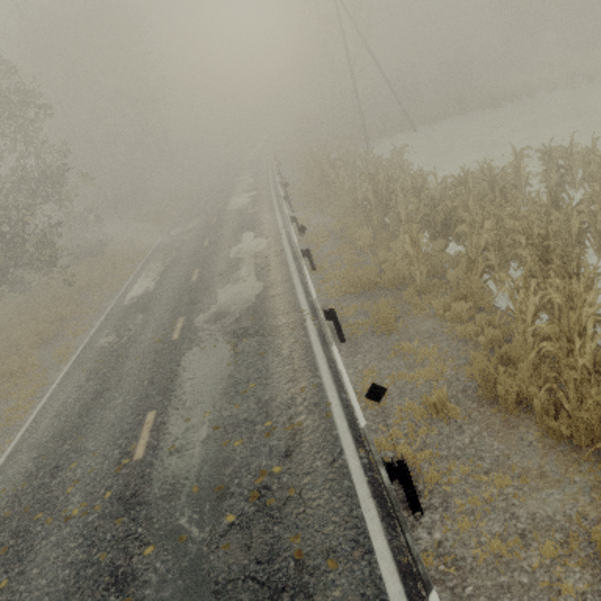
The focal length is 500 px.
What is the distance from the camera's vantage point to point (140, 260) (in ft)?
86.6

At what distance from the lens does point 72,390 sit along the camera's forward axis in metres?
13.2

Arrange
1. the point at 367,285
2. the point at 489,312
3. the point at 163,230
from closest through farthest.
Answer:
1. the point at 489,312
2. the point at 367,285
3. the point at 163,230

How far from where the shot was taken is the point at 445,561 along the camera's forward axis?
550 cm

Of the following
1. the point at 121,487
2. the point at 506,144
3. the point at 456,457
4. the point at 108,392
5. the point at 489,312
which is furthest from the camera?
the point at 506,144

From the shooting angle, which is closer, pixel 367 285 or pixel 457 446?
pixel 457 446

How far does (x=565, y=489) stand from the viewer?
5807mm

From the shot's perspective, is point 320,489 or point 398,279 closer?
point 320,489

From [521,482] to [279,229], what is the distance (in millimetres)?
17110

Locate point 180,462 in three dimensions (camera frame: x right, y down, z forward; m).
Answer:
(-1.99, 2.71, 8.52)

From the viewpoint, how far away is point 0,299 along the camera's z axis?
28.4 meters

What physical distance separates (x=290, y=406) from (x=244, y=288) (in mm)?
7338

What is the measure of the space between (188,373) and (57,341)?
9318 millimetres

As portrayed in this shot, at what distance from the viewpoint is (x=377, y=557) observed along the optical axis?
5.70 m

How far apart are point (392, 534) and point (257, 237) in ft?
55.6

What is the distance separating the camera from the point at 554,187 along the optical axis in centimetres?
1462

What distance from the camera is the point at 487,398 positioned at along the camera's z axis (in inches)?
299

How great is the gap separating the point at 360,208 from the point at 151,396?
11.0 m

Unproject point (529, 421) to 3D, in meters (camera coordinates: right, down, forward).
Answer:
(3.23, 1.70, 6.95)

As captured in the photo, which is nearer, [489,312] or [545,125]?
[489,312]

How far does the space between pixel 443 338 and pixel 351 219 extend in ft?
29.9
